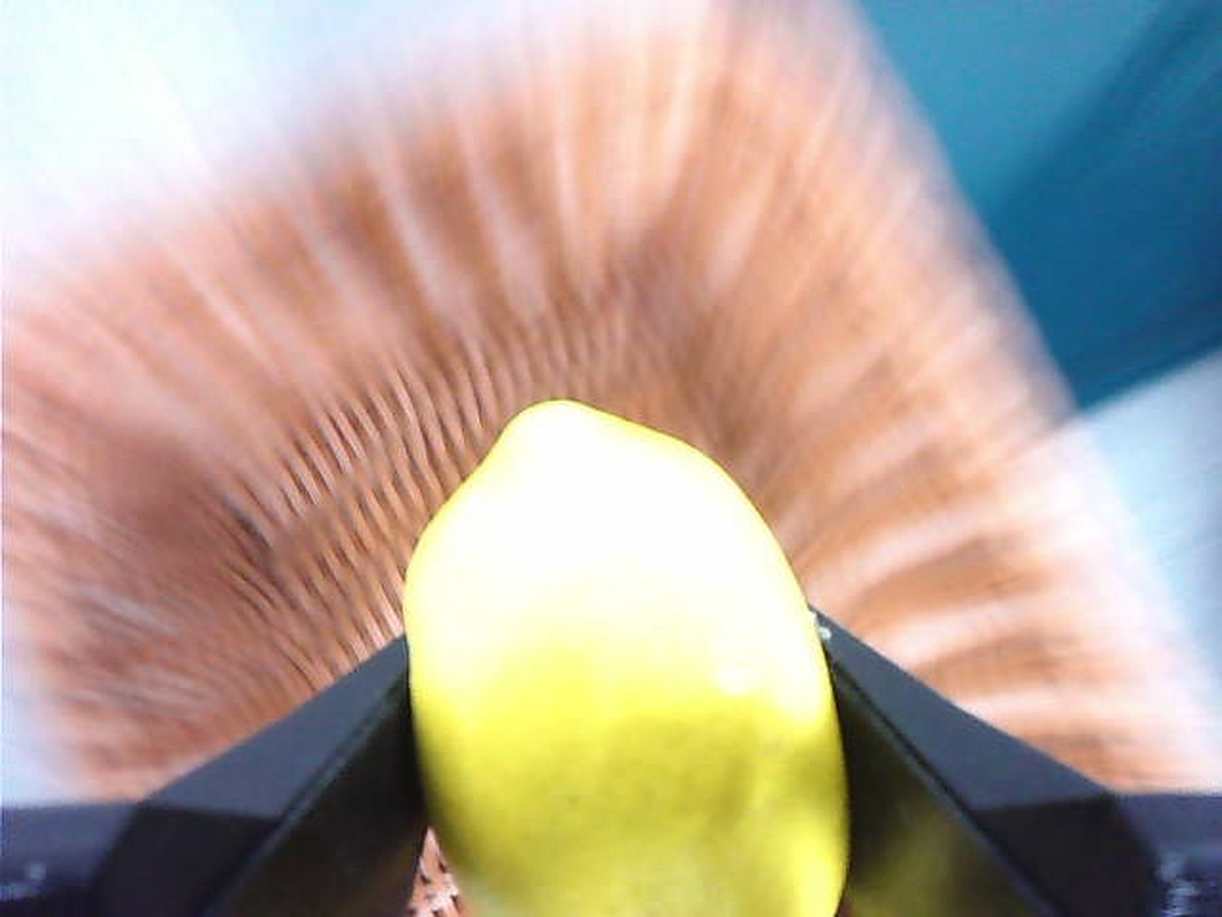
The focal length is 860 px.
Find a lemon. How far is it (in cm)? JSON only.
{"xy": [625, 707], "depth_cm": 8.8}
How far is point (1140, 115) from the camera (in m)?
0.257
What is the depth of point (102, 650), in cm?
17.6
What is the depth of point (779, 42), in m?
0.186
